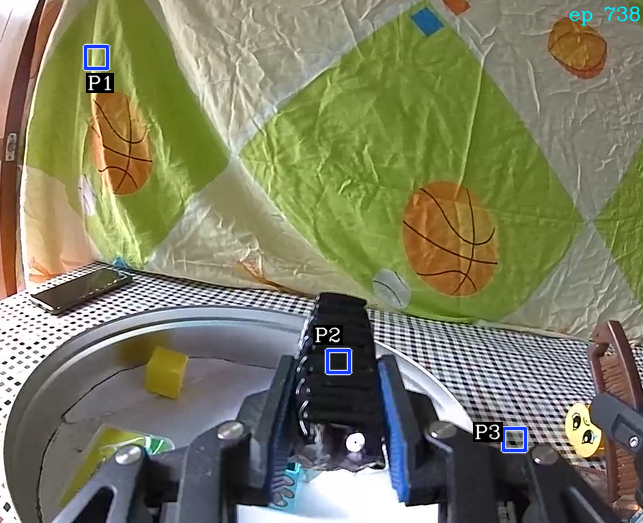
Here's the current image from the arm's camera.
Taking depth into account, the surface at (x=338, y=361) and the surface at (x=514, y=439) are 10 inches apart.
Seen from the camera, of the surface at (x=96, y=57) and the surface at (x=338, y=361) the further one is the surface at (x=96, y=57).
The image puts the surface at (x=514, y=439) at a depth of 10 inches.
